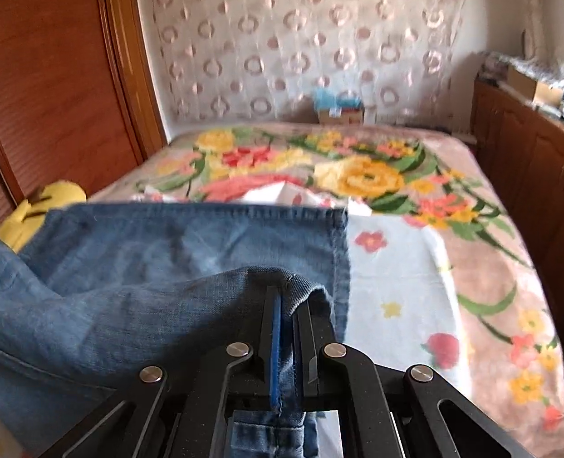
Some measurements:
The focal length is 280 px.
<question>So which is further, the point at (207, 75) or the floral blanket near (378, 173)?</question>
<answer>The point at (207, 75).</answer>
